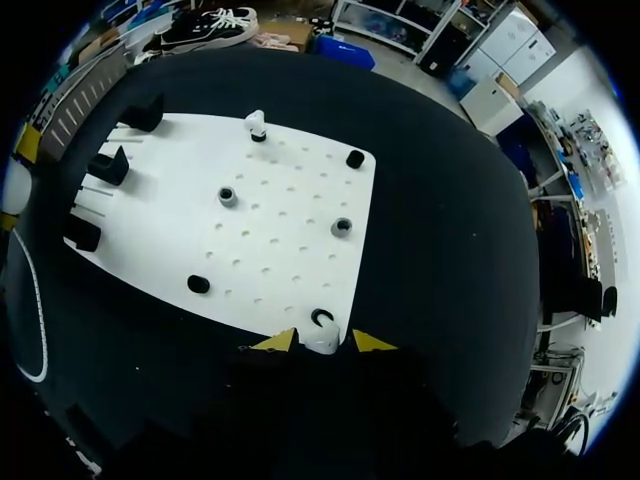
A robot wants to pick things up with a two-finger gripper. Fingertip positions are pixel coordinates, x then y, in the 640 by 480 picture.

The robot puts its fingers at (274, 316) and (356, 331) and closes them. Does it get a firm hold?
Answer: Yes

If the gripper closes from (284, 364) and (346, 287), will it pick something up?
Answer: Yes

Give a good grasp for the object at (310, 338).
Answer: [[285, 319], [346, 333]]

